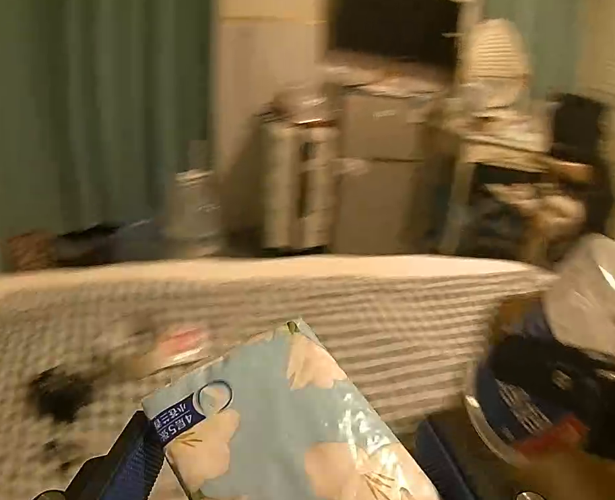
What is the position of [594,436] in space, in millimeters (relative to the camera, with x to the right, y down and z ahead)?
(93, 55, 99)

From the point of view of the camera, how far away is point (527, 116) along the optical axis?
2.17 m

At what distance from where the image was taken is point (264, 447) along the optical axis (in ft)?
0.28

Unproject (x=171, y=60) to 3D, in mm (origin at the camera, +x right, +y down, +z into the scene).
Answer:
(-655, -963, 1847)

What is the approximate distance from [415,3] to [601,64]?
1274 mm

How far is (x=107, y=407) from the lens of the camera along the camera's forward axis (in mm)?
371

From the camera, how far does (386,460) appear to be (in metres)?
0.08

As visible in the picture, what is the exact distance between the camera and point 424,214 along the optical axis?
7.548 feet

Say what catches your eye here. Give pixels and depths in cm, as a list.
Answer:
- checked cloth [238,315]: 51.7 cm
- tissue pack [299,476]: 8.0 cm

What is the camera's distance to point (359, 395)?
0.320ft

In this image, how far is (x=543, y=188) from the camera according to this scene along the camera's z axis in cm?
152.6

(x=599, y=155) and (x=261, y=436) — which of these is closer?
(x=261, y=436)

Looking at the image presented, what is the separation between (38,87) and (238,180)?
118.5cm

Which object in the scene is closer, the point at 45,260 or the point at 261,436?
the point at 261,436

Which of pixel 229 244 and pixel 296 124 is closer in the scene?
pixel 296 124

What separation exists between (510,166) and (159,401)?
7.009ft

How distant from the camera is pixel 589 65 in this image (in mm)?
2029

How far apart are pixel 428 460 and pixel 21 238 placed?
1.94 metres
